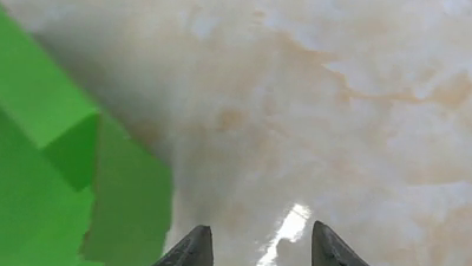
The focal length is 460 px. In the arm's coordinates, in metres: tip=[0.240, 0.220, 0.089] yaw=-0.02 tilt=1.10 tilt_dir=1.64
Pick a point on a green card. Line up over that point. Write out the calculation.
Green card: pixel (23, 170)
Where the gripper would land: (291, 247)
Offset right in the image ≈ -0.148 m
Offset up in the image ≈ 0.041 m
Image right, in the arm's axes = (cos(yaw), sin(yaw)) = (cos(-0.02), sin(-0.02)) = (1.000, -0.020)
Image up, in the arm's axes = (-sin(yaw), cos(yaw)) = (0.020, 1.000)
Move = offset right * image right + offset up * image up = -0.148 * (1.000, -0.020) + 0.041 * (0.020, 1.000) = (-0.147, 0.044) m
Goal = tip + move = (0.240, 0.220) + (-0.147, 0.044) = (0.093, 0.264) m
Length of the move = sqrt((-0.147)^2 + 0.044^2) = 0.153 m
Lined up to begin with (within 0.02 m)? 0.153 >= 0.02, so no
